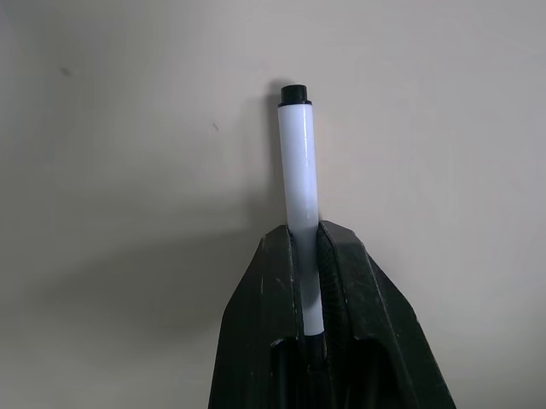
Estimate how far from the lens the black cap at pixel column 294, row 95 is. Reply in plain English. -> Approximately 8.9 centimeters.
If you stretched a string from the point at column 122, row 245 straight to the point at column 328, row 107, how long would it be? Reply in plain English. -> Roughly 7.2 centimeters.
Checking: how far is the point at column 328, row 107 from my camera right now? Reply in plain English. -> Maybe 9.2 centimeters.
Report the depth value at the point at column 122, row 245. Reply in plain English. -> The depth is 9.9 centimeters.
